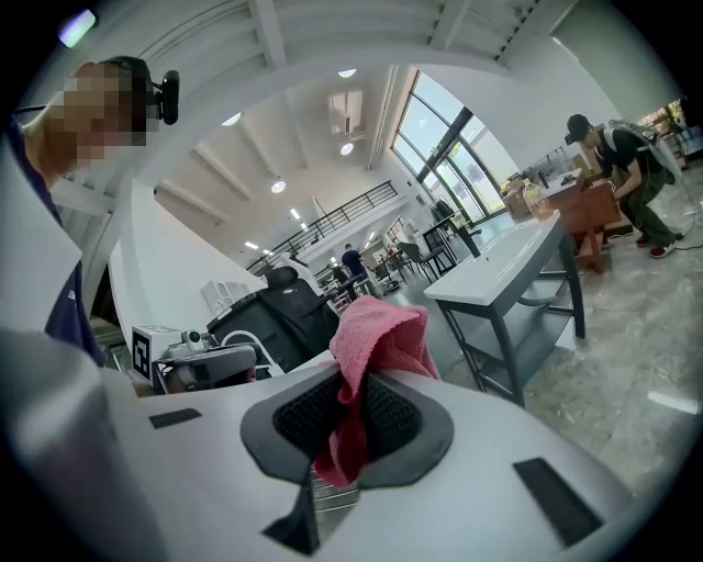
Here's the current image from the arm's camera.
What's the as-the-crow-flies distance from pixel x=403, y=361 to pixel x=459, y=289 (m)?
It comes to 0.6 meters.
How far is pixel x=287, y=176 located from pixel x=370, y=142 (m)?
Best guess: 3.4 meters.
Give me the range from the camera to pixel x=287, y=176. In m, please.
5.6 meters from the camera.
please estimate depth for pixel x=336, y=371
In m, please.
I'd estimate 0.1 meters.
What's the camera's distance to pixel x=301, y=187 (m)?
5.9 meters, roughly.
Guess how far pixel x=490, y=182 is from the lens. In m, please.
Maybe 3.1 meters.
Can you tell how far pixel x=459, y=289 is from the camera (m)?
It's roughly 0.5 meters from the lens.
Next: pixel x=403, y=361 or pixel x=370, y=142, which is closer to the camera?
Pixel x=403, y=361 is closer.
